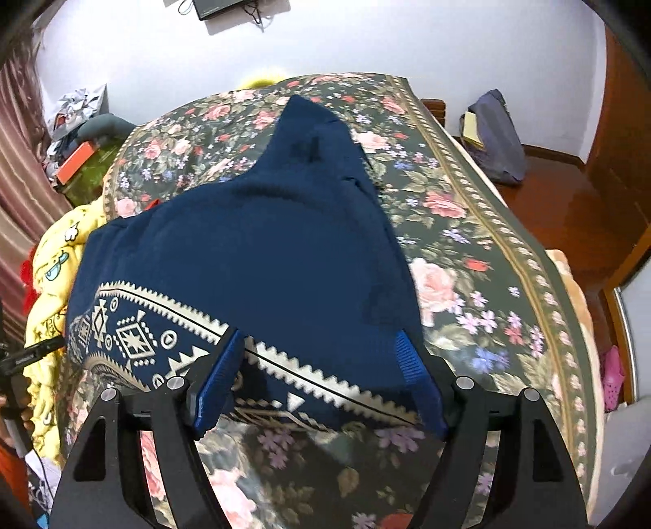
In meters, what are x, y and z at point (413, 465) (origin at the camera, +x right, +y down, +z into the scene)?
(0.054, 0.111, 0.102)

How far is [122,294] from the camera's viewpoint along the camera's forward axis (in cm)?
14.6

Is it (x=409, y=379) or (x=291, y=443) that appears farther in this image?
(x=291, y=443)

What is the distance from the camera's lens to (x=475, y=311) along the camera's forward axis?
0.147 m

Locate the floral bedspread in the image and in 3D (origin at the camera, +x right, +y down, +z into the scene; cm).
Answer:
(480,260), at (13.5, -0.7, 17.7)

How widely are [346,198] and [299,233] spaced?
0.036 m

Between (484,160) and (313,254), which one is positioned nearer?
(313,254)

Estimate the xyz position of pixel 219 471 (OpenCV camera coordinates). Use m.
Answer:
(-0.061, 0.126, 0.110)

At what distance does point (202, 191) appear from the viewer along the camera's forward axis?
7.25 inches

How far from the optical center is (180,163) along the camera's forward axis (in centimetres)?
41.4

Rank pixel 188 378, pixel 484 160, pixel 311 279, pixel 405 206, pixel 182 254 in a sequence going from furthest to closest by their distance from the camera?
pixel 484 160 > pixel 405 206 > pixel 182 254 > pixel 311 279 > pixel 188 378

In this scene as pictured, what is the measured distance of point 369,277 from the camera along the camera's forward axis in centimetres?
12.8

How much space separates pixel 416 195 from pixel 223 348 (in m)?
0.264

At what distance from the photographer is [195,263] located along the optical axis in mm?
149

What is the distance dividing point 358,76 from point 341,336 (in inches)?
22.81

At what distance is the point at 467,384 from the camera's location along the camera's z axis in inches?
2.64

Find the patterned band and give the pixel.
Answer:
[134,333]

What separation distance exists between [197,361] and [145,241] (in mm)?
151

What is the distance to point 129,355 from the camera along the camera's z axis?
0.124m
